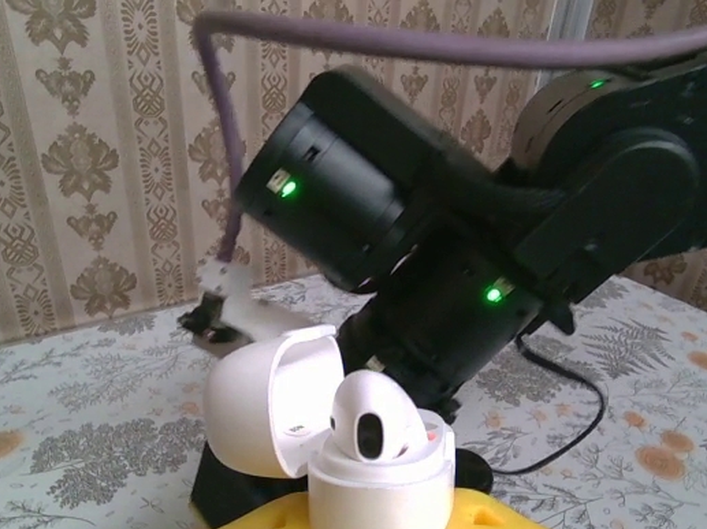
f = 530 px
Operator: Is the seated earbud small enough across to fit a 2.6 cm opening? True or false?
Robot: True.
